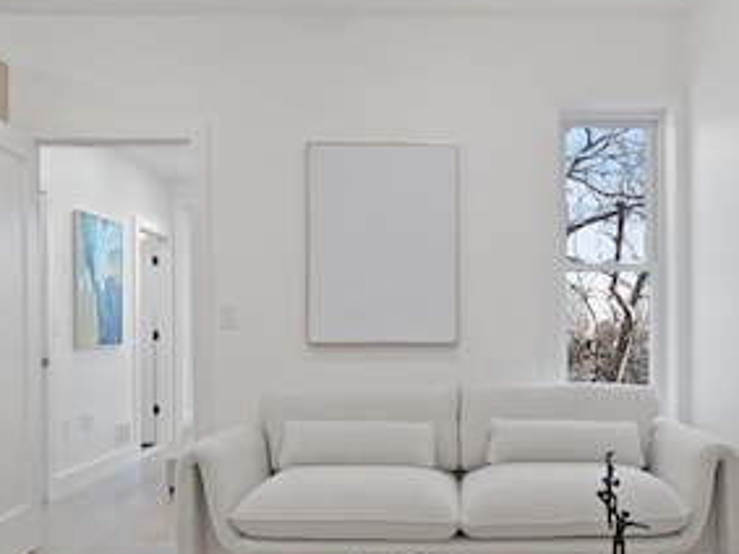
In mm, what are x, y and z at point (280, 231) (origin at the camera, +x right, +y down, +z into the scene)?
(-414, -211, 3630)

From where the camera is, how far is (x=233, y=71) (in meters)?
3.73

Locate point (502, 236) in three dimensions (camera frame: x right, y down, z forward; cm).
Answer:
(69, -19, 353)

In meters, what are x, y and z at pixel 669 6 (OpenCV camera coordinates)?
(1.48, -1.31, 3.43)

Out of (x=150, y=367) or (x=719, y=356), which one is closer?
(x=719, y=356)

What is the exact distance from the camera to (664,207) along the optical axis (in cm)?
358

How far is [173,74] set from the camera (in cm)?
376

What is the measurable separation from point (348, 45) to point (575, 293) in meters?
1.71

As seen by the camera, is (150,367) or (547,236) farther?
(150,367)

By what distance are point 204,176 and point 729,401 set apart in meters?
2.68

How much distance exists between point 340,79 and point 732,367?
7.54ft

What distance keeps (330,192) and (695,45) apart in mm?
1899

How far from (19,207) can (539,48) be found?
260cm

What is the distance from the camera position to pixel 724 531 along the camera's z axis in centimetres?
244

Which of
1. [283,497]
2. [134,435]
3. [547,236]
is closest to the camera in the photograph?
[283,497]

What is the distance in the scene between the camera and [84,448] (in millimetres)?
5222

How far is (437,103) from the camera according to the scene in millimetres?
3609

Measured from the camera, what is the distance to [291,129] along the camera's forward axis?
12.0 ft

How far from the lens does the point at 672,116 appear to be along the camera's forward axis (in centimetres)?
348

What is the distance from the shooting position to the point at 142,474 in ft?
17.5

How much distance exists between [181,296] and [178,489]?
4727 millimetres

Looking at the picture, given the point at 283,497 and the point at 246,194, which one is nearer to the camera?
the point at 283,497

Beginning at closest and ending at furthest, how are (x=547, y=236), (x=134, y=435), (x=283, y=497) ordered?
(x=283, y=497)
(x=547, y=236)
(x=134, y=435)
